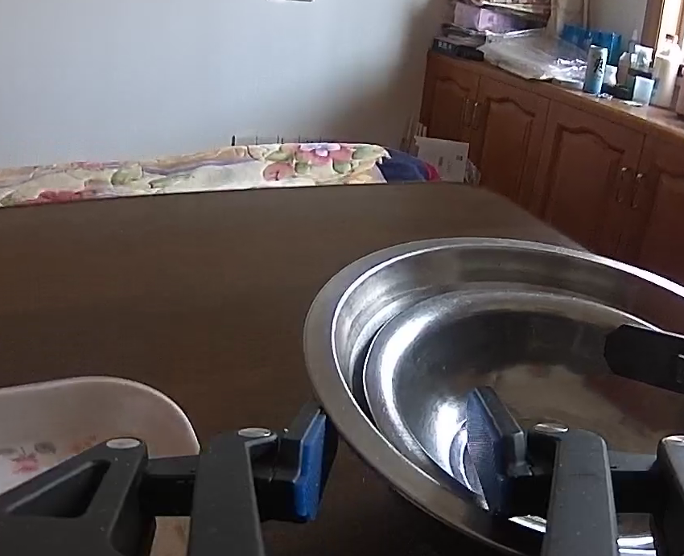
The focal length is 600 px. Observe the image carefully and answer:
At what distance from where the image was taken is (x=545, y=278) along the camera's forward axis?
0.22 meters

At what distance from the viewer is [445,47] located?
2124mm

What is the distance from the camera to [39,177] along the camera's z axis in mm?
1203

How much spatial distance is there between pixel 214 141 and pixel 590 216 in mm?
1316

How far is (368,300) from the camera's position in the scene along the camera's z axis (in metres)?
0.19

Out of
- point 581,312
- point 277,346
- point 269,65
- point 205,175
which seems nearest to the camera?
point 581,312

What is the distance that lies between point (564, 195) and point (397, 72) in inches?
36.97

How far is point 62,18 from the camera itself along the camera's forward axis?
170.1 cm

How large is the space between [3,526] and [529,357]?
185 millimetres

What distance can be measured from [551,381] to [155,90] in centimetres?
199.7

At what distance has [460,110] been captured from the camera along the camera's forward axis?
6.762 ft

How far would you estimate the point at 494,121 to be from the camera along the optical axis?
188.7 centimetres

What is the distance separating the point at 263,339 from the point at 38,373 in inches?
4.59

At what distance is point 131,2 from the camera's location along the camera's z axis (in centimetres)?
176.5

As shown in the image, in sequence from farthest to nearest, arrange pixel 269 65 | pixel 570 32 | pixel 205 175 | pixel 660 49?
pixel 269 65
pixel 570 32
pixel 660 49
pixel 205 175

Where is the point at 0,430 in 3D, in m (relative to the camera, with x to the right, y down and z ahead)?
(-0.125, 0.055, 0.188)

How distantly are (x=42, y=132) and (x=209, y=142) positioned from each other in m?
0.61

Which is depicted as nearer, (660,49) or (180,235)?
(180,235)

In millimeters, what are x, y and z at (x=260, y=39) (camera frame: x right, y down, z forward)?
(-301, -835, 1987)

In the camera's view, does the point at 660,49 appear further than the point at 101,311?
Yes

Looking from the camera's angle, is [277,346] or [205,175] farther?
[205,175]

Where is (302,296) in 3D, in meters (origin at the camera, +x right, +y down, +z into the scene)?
(-0.023, 0.011, 0.348)

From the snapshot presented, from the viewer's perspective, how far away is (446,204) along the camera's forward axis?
52.0cm
